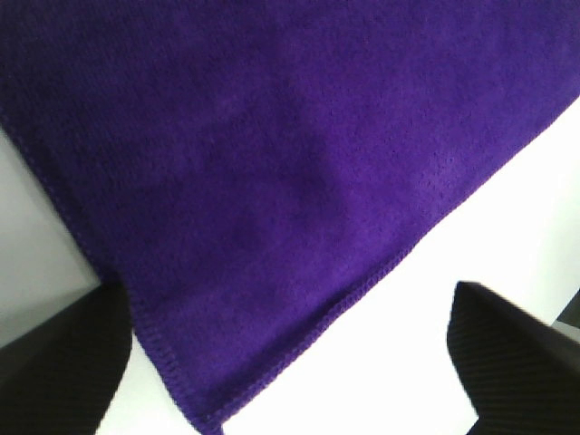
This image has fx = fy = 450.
<question>Estimate how far from the lens pixel 171,271 is.
(A) 12.4 centimeters
(B) 3.8 centimeters
(C) 8.3 centimeters
(D) 5.6 centimeters</question>
<answer>A</answer>
<question>camera to pixel 426,17 distance pls
(A) 15.9 centimeters
(B) 10.9 centimeters</question>
<answer>A</answer>
<question>depth check: pixel 496,240 beyond pixel 231,294?
(A) Yes
(B) No</question>
<answer>A</answer>
<question>Quick check: how far is pixel 80,145 from pixel 496,240?
(A) 19.3 centimeters
(B) 11.2 centimeters</question>
<answer>A</answer>
<question>Along the viewing direction, how far away is pixel 265,142?
(A) 13.3 centimeters
(B) 6.4 centimeters</question>
<answer>A</answer>
<question>What is the distance between the camera and pixel 144,289?
(A) 12.1 centimeters
(B) 6.9 centimeters</question>
<answer>A</answer>
<question>I'd like the distance from the camera to pixel 80,145.
(A) 3.1 centimeters
(B) 19.6 centimeters
(C) 5.7 centimeters
(D) 10.6 centimeters</question>
<answer>D</answer>
